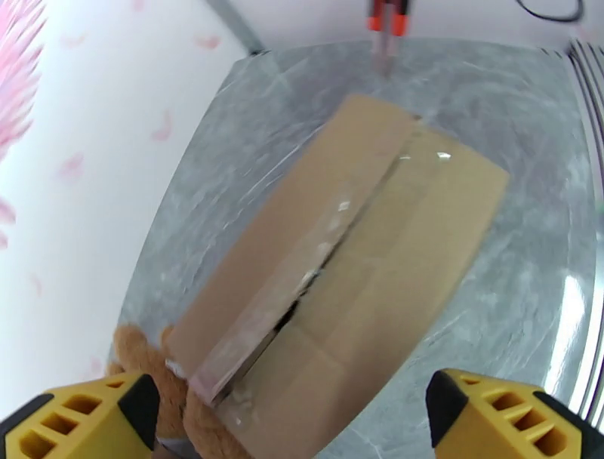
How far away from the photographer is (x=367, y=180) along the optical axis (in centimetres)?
18.4

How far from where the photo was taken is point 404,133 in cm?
18.4

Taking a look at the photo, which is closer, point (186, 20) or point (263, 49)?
point (186, 20)

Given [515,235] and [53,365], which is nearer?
[515,235]

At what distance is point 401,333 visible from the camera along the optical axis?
16.0cm

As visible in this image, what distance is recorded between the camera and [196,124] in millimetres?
611

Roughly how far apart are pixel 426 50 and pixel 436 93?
0.362 ft

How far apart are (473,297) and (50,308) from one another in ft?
2.011

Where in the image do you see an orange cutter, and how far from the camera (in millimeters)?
(384, 26), 195 millimeters

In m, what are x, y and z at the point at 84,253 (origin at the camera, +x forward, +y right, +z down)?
(0.454, -0.363, 0.031)

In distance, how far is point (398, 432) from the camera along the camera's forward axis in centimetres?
26.0

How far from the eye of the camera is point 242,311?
0.195m

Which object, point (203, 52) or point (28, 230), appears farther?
point (203, 52)

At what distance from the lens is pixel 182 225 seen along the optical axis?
1.695 feet

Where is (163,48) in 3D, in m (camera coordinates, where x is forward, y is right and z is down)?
(0.496, -0.259, -0.365)

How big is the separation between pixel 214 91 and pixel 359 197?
0.576 meters

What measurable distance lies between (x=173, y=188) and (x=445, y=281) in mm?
531

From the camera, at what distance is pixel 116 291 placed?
1.691ft
